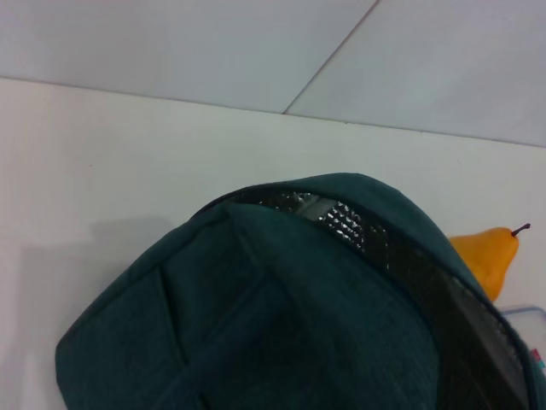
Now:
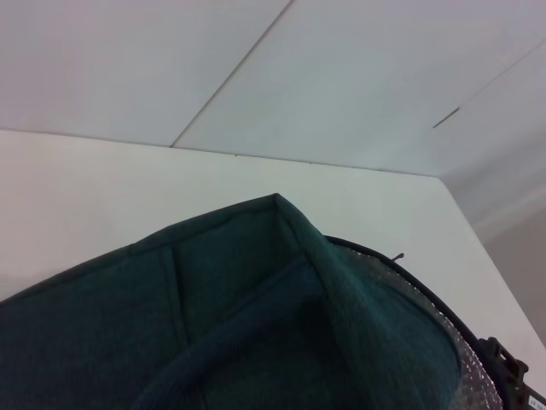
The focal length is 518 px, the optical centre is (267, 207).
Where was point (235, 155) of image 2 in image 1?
[345, 123]
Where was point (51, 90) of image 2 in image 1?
[177, 57]
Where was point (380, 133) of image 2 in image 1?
[501, 99]
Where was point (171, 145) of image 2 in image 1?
[283, 112]
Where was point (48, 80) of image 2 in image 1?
[174, 47]
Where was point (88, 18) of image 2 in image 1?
out of view
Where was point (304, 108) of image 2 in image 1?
[421, 71]
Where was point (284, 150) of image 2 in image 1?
[395, 118]
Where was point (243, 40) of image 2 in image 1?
out of view
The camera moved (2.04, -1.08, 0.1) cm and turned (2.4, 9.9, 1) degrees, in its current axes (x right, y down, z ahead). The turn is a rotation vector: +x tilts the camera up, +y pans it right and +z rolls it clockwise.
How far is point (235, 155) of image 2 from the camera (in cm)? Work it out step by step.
In image 1: (345, 123)
Lens distortion: small
Without the rotation = (345, 123) rotated by (-2.4, -9.9, -1) degrees = (253, 145)
Disparity in x = 253 - 235 = 18 px
Pixels from centre = 253 - 267 = -14 px
Depth = (focal length × move right - pixels from centre × move ahead) / disparity = (518 × 2.04 - (-14) × 0.1) / 18 = (1056.72 - (-1.4)) / 18 = 1058.12 / 18 = 58.8 cm
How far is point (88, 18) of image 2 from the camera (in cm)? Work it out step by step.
In image 1: out of view, so can't triangulate
Estimated depth ≈ 34.8 cm
